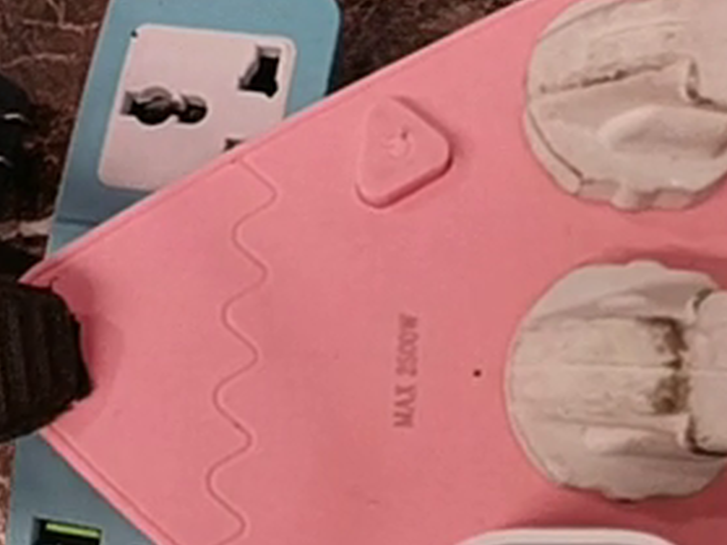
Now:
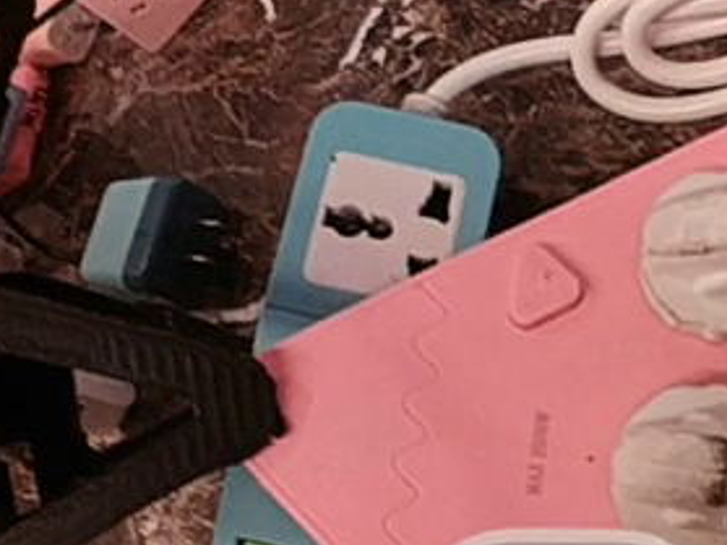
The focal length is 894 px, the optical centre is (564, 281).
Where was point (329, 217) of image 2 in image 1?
[130, 103]
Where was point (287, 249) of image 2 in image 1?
[80, 143]
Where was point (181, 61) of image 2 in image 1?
out of view
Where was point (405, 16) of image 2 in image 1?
out of view
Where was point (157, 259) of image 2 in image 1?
out of view
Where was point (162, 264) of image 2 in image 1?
out of view
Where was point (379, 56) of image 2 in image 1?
out of view
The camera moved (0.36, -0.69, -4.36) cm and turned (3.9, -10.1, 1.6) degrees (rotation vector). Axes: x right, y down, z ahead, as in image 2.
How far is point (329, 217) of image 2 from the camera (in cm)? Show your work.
In image 1: (130, 103)
Lens distortion: too large to triangulate
Depth by eye ≈ 22.3 cm
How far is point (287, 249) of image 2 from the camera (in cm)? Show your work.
In image 1: (80, 143)
Lens distortion: too large to triangulate
Depth by eye ≈ 22.2 cm
